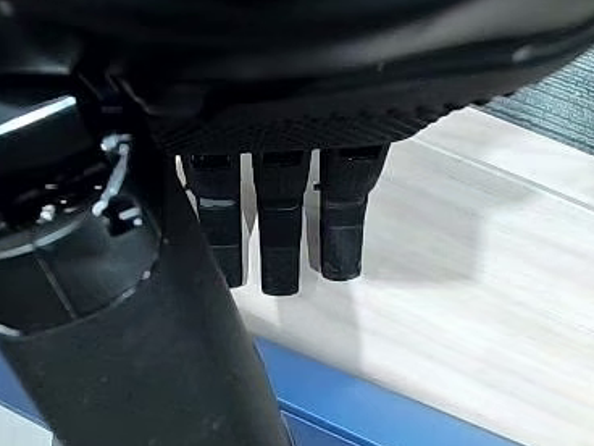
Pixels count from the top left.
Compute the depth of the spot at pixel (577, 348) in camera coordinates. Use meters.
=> 0.182 meters
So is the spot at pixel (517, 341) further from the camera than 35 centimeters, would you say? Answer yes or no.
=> no
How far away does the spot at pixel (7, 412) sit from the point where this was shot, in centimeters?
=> 20.2 centimeters
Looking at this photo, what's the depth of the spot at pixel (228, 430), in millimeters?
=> 67 millimeters
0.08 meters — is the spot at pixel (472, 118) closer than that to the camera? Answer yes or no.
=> no
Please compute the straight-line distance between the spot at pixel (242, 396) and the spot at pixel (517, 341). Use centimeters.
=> 14.6 centimeters
